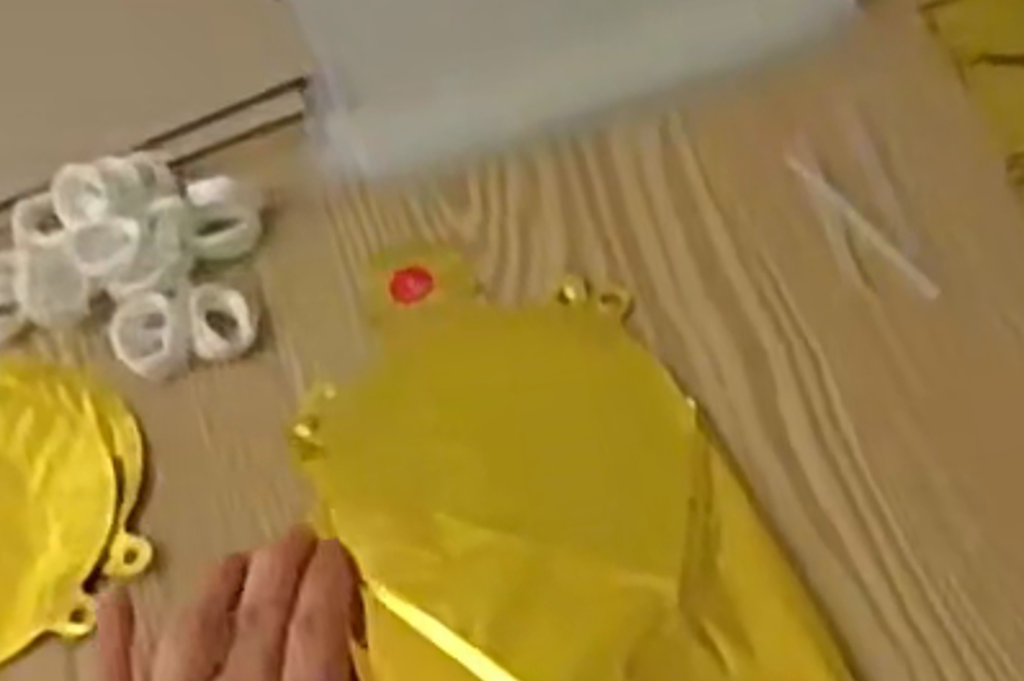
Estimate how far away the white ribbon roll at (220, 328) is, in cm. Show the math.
Opposite edges: (218, 282), (218, 365)
Actual size ≈ 2.9 cm
Apparent size = 365 - 282 = 83 px
Focal length ≈ 1480 px
Depth = focal length × actual size / apparent size = 1480 × 2.9 / 83 = 51.7 cm
